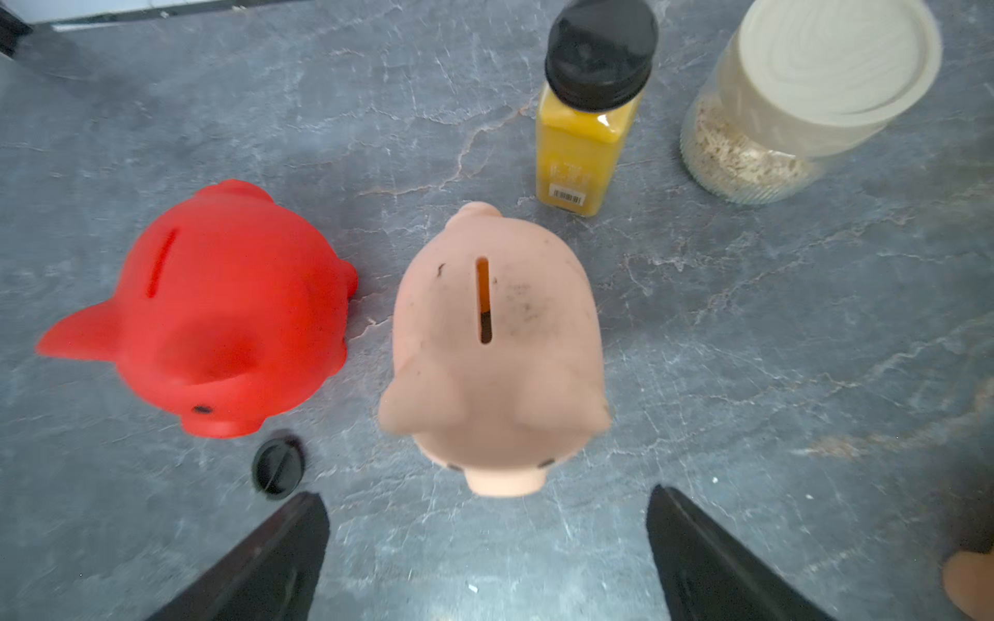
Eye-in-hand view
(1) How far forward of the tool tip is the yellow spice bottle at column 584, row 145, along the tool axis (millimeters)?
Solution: approx. 118 millimetres
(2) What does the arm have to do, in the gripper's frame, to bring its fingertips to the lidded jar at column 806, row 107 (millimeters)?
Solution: 138 millimetres right / 94 millimetres up / 111 millimetres forward
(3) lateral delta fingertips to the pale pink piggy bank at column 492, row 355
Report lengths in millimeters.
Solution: 1 millimetre right
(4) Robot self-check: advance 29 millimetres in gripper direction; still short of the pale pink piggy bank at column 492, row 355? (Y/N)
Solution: Y
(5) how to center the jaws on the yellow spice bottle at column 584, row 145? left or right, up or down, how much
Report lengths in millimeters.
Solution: 45 millimetres right / 79 millimetres up
